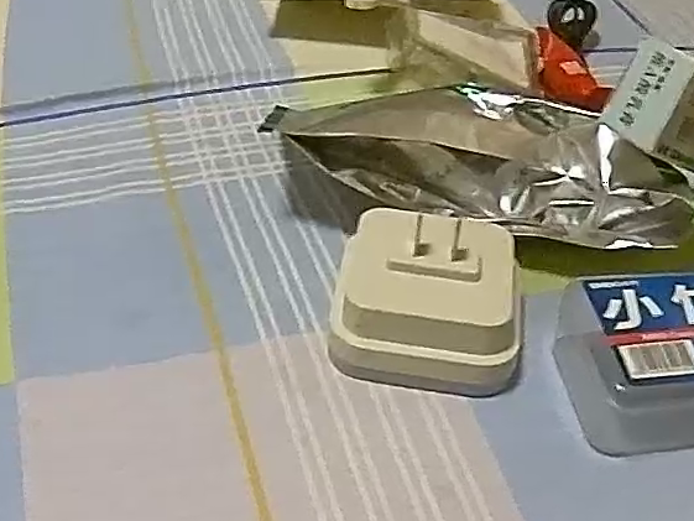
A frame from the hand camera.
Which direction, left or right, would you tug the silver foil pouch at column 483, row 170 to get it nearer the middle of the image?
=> left
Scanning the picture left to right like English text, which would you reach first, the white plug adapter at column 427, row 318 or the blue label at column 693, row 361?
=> the white plug adapter
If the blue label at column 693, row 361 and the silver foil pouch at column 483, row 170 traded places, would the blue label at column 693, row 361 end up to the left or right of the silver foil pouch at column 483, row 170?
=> left
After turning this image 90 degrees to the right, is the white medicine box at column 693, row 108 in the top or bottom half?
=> bottom
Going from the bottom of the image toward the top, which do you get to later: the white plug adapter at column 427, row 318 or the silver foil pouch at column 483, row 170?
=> the silver foil pouch
